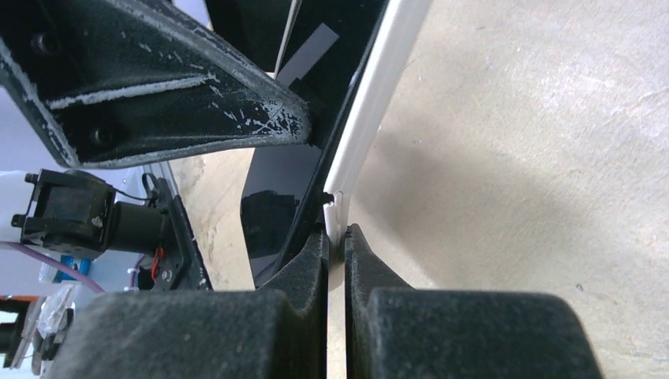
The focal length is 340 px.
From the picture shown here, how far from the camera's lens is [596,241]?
0.467 feet

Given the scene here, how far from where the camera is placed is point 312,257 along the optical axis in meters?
0.10

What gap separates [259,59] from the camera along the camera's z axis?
0.18 metres

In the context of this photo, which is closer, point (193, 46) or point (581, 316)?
point (193, 46)

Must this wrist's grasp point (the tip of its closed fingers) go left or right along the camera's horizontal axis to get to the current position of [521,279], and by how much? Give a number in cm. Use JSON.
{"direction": "right", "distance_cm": 8.6}

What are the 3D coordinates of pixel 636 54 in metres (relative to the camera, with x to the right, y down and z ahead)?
(0.129, -0.062, 0.148)

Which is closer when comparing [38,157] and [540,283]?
[540,283]

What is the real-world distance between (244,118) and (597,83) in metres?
0.16

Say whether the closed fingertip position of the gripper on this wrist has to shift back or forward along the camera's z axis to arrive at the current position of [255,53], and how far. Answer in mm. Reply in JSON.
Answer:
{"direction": "forward", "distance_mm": 33}

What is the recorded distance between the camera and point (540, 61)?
175 mm

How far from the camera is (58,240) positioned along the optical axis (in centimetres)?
35.1

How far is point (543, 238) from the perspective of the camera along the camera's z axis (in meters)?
0.16

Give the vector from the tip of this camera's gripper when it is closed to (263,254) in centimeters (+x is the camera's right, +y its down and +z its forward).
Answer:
(-3.3, 1.1, 0.1)

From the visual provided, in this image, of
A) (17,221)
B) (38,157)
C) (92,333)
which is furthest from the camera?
(38,157)

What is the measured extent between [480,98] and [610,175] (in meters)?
0.08

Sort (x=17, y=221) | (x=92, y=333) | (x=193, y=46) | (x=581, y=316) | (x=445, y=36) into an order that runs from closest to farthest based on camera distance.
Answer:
(x=92, y=333) → (x=193, y=46) → (x=581, y=316) → (x=445, y=36) → (x=17, y=221)

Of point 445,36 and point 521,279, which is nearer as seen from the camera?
point 521,279

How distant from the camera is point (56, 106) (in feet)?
0.34

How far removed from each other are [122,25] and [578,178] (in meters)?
0.18

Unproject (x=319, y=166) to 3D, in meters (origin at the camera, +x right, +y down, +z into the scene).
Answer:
(-0.008, -0.010, 0.121)

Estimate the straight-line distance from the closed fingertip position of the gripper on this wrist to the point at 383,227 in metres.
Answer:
0.08

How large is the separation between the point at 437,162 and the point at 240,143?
12.8cm

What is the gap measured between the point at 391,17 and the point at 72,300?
35.95 inches

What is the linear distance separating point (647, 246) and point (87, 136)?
0.21m

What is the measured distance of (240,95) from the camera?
4.13 inches

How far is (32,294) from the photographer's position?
882 millimetres

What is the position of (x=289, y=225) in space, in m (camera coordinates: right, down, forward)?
(-0.021, 0.012, 0.138)
